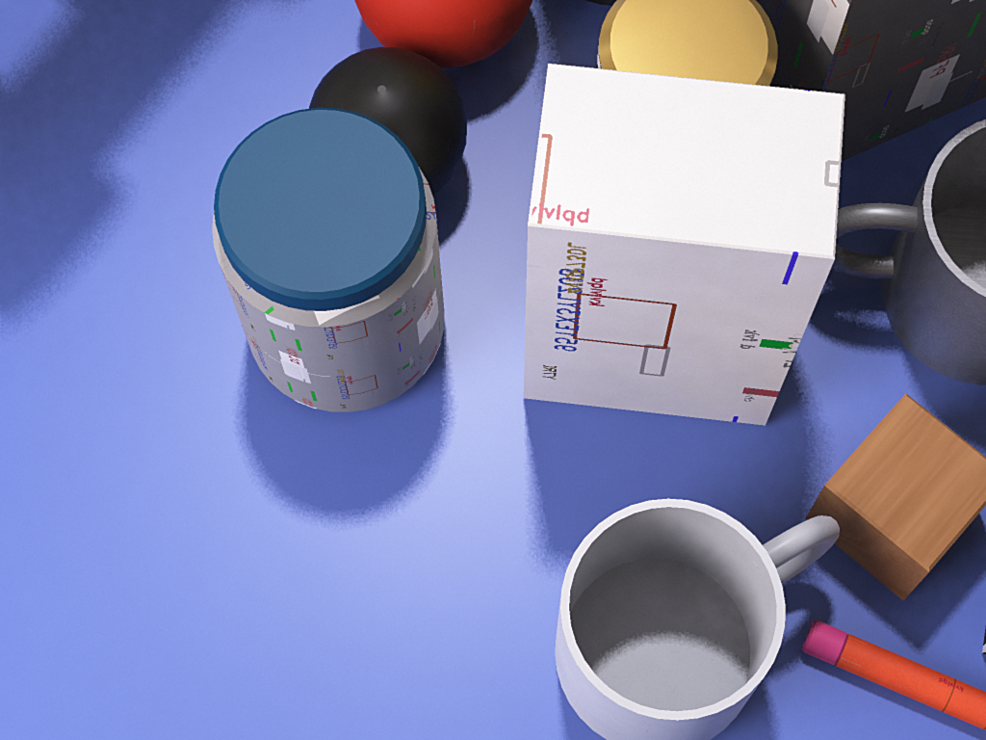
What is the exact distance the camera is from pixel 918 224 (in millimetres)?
704

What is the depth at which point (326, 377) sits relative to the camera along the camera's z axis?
27.93 inches

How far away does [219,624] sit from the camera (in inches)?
28.53

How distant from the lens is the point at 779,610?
645mm

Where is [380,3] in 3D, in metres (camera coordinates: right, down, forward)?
(-0.046, -0.151, 0.759)

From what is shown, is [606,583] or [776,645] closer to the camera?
[776,645]

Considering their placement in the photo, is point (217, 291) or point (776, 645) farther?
point (217, 291)

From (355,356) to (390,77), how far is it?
120mm

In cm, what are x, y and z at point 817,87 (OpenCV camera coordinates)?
(12.6, -11.0, 71.2)

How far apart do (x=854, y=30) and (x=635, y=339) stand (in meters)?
0.139

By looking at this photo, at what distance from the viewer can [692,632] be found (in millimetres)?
718

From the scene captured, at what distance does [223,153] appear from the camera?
796mm

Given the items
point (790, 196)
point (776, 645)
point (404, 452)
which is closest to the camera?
point (790, 196)

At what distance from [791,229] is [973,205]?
0.216 m

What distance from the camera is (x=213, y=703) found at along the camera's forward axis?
0.714 m

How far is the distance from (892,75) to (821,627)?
0.720 feet

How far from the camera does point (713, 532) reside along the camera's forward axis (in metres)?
0.673
